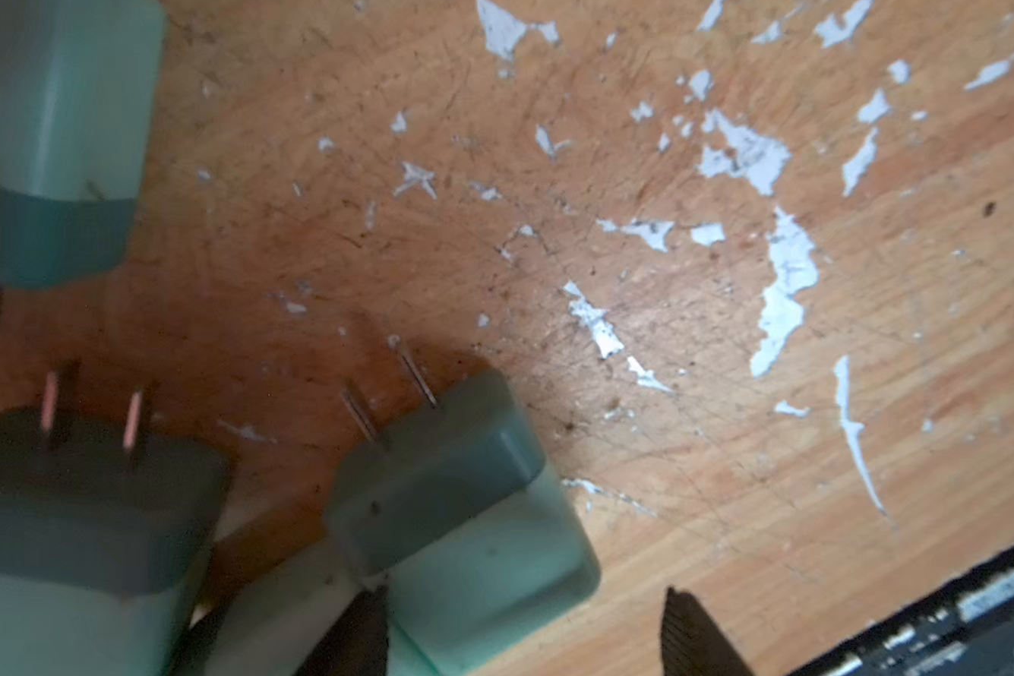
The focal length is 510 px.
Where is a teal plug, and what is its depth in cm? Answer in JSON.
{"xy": [452, 520], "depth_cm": 9.4}
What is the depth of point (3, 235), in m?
0.070
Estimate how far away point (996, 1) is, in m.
0.116
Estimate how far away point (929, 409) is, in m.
0.143
